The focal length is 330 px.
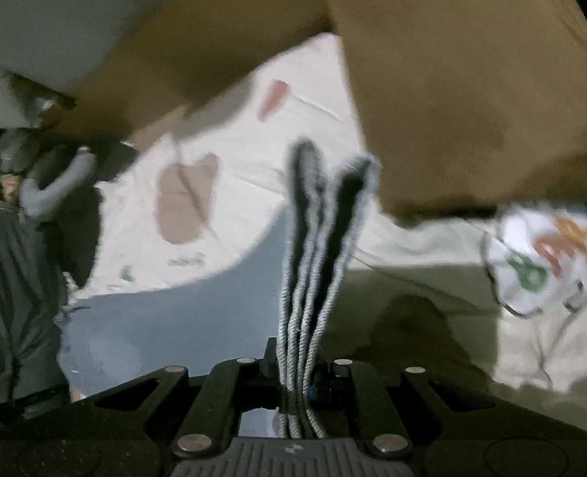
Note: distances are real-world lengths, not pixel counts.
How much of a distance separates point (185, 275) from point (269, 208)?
186mm

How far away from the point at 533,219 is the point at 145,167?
731 mm

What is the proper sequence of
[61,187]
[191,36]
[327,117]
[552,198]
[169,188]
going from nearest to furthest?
[552,198]
[327,117]
[191,36]
[169,188]
[61,187]

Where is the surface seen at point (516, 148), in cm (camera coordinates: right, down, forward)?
(17.5, -7.6, 21.5)

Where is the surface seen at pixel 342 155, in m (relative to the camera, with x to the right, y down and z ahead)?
(0.058, -0.099, 0.388)

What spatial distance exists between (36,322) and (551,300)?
1113 mm

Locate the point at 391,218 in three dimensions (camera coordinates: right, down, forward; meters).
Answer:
(0.097, -0.021, 0.322)

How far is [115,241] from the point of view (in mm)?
700

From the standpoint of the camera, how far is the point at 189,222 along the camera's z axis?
21.11 inches

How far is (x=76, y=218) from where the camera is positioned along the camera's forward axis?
2.435 feet

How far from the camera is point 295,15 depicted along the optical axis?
444 mm

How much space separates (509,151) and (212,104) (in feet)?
1.79

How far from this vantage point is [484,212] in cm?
26.5

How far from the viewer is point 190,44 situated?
0.53 meters

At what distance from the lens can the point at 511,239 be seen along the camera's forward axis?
0.796ft

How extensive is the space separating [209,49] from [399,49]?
421mm

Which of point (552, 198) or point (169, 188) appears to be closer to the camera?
point (552, 198)

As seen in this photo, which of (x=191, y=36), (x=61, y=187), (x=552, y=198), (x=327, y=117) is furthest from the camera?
(x=61, y=187)

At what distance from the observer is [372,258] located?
32.1 cm

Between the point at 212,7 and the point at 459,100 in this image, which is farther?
the point at 212,7

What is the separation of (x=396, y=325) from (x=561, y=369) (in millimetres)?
164

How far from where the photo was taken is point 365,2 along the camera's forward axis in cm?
26.9
